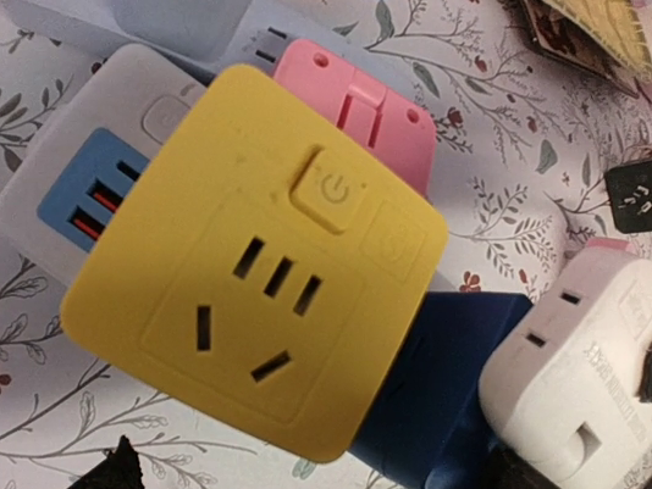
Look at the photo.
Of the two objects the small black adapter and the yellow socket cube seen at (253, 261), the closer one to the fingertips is the yellow socket cube.
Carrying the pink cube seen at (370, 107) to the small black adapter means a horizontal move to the right in the frame.
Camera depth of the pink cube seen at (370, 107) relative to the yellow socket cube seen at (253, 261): farther.
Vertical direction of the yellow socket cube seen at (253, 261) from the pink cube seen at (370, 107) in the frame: down
